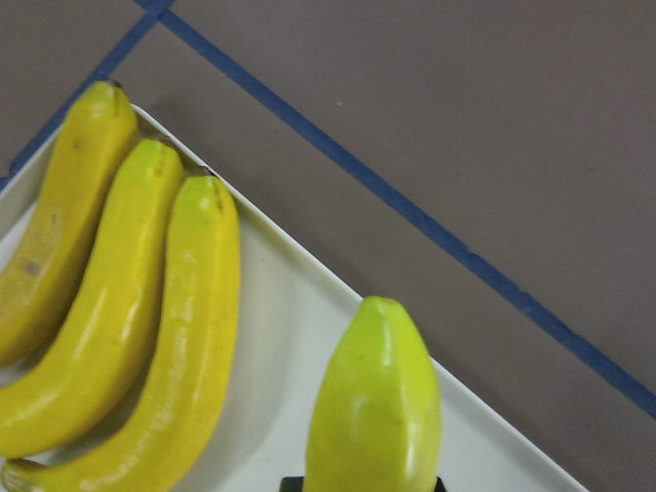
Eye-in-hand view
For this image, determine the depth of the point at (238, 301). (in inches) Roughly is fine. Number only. 10
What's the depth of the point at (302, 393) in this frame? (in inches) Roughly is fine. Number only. 10
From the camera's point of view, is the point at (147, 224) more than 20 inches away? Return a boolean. False
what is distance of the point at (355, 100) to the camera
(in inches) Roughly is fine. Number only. 11
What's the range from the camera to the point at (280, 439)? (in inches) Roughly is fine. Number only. 10
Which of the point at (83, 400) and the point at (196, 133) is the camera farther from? point at (196, 133)
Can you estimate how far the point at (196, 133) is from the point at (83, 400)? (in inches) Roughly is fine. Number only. 6
